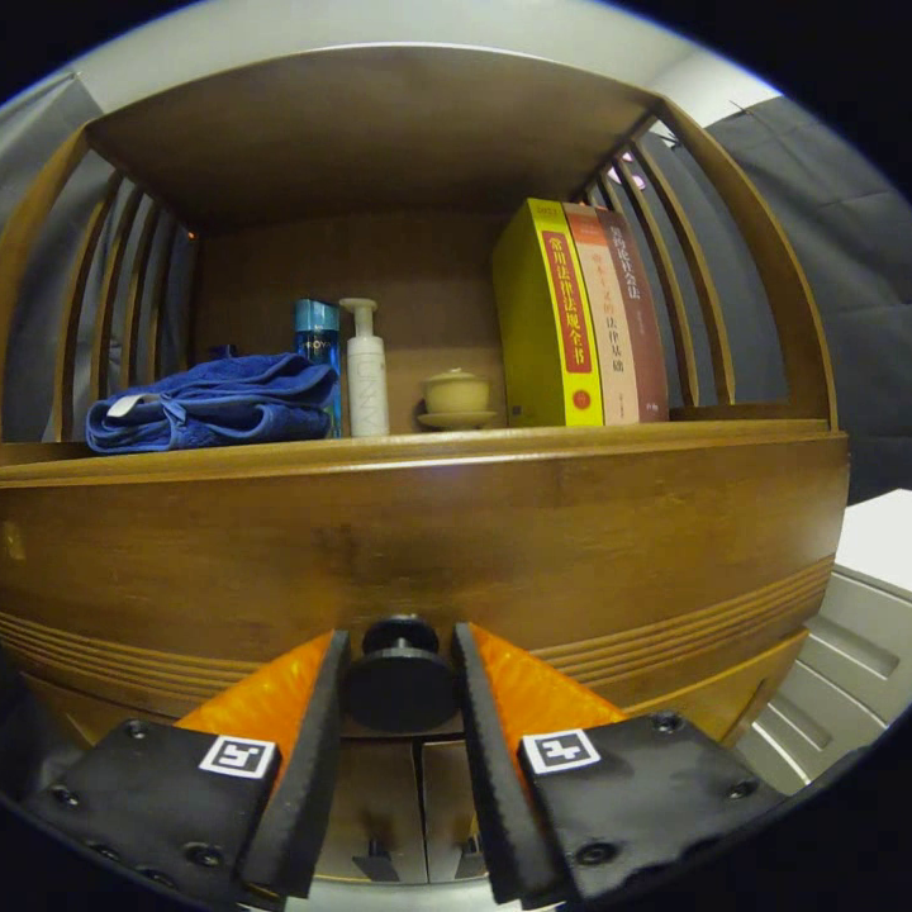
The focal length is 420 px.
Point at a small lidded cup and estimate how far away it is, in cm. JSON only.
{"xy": [456, 395], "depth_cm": 43.0}
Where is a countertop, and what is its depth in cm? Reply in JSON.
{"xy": [404, 446], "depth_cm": 15.5}
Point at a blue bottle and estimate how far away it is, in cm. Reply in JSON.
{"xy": [317, 332], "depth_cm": 43.0}
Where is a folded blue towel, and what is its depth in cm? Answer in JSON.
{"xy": [214, 403], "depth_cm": 23.8}
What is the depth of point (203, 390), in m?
0.257
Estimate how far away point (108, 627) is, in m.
0.150
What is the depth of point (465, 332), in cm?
50.4
